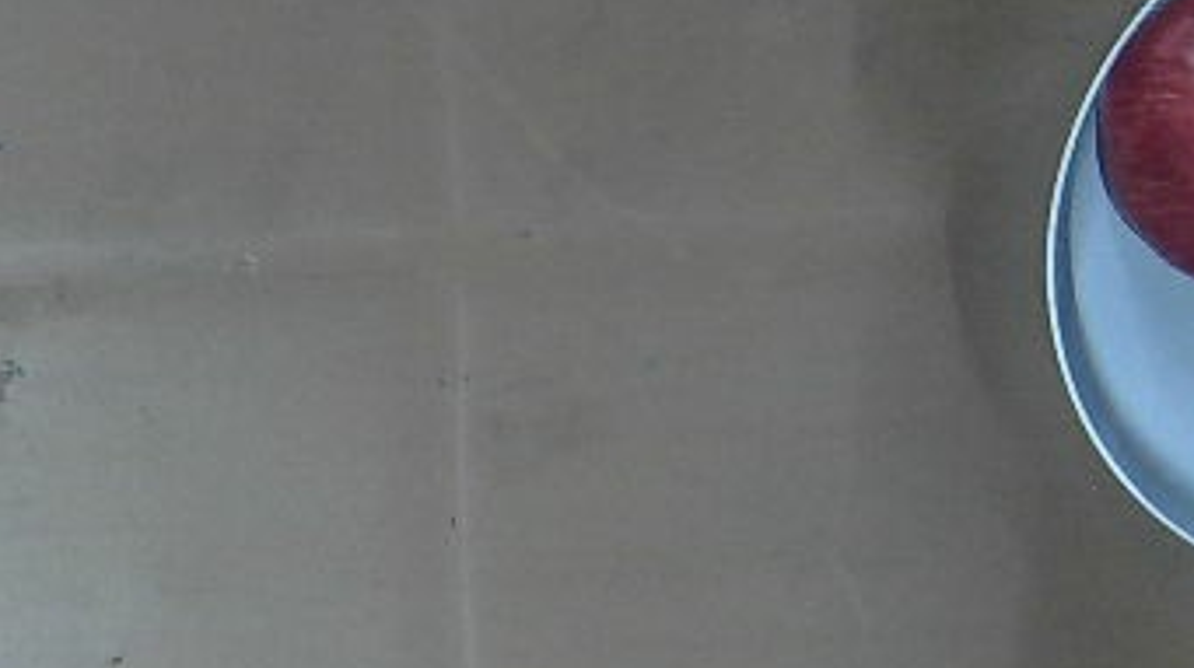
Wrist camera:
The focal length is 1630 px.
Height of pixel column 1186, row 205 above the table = 56 millimeters
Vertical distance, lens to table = 430 millimeters
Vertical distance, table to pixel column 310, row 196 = 0 millimeters
